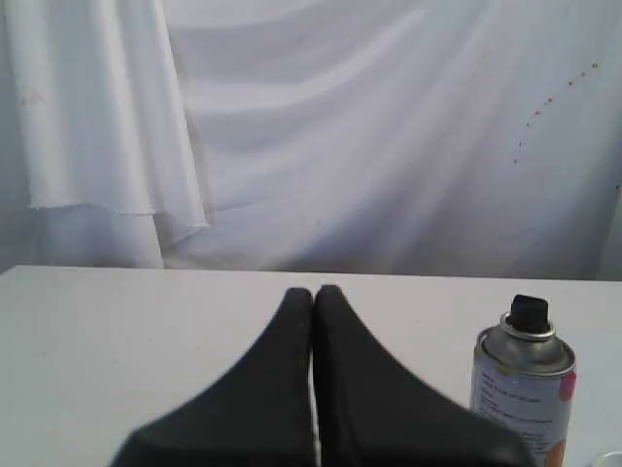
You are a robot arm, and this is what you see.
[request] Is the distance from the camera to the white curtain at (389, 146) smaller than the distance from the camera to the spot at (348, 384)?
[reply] No.
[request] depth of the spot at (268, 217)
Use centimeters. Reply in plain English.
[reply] From the viewpoint of this photo, the spot at (268, 217) is 87.7 cm away.
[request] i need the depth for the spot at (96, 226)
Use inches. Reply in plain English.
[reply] The camera is separated from the spot at (96, 226) by 34.4 in.
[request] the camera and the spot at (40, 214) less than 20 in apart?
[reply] No.
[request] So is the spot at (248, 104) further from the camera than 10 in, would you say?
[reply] Yes.
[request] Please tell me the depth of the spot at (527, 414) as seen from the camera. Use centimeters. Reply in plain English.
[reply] The spot at (527, 414) appears at a camera distance of 28.8 cm.
